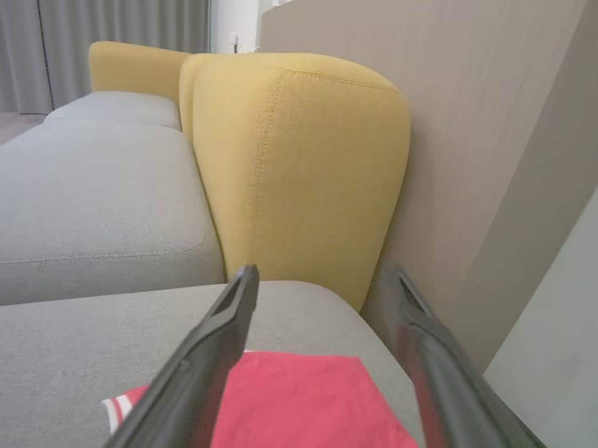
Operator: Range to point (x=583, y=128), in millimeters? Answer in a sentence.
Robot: Along the camera's viewing axis, point (x=583, y=128) is 409 millimeters out.
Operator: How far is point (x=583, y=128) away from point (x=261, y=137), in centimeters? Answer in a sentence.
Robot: Taking depth into account, point (x=583, y=128) and point (x=261, y=137) are 46.3 centimeters apart.
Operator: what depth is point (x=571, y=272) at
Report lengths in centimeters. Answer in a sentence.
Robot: In this image, the depth of point (x=571, y=272) is roughly 51.1 centimeters.
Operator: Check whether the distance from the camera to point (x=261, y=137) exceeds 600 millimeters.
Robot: no
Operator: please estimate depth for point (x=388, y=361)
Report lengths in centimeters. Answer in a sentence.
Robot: Point (x=388, y=361) sits 32.8 centimeters from the camera.
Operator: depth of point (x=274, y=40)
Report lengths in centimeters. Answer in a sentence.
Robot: Point (x=274, y=40) lies at roughly 136.2 centimeters from the camera.
